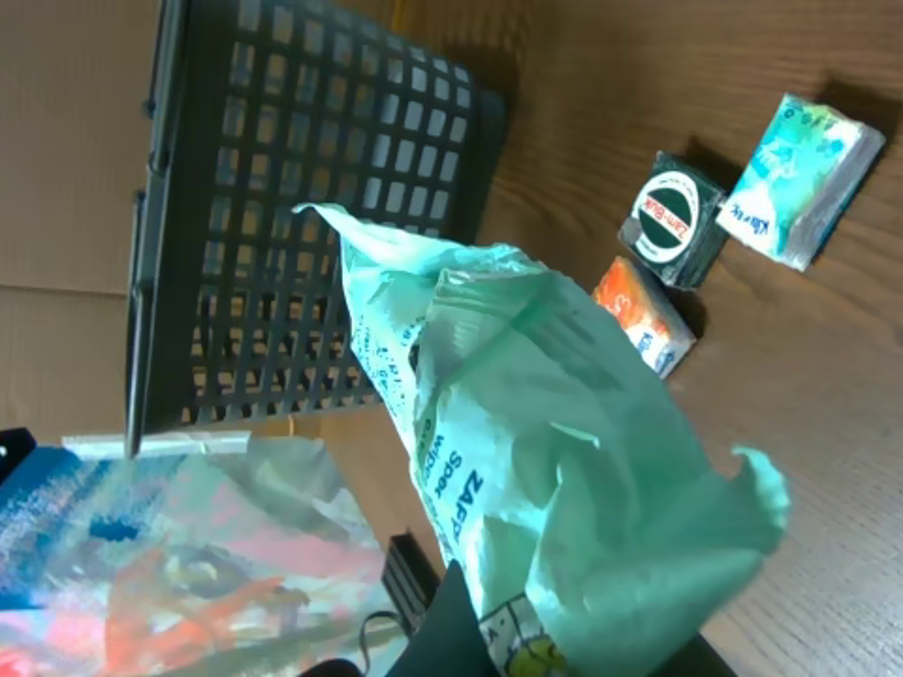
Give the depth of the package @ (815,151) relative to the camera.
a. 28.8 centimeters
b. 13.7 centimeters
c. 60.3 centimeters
a
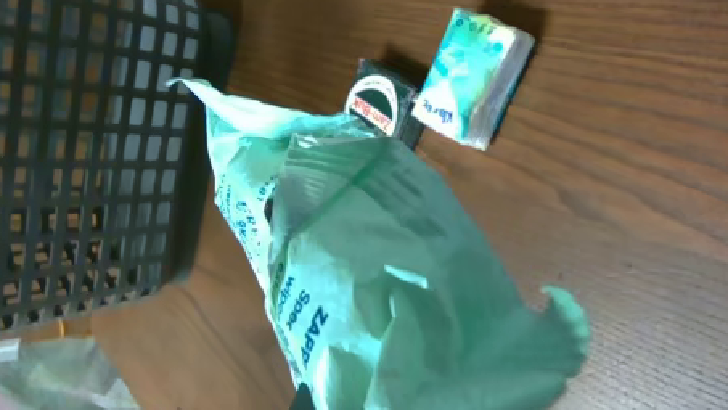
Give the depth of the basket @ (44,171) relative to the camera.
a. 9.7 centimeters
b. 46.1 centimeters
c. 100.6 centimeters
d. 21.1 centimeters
b
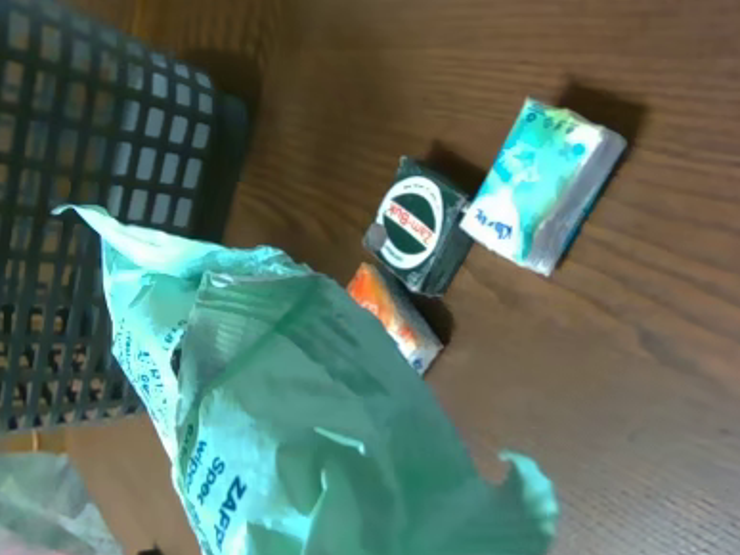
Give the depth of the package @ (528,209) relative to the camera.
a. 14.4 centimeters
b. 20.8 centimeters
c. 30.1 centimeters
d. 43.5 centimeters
c
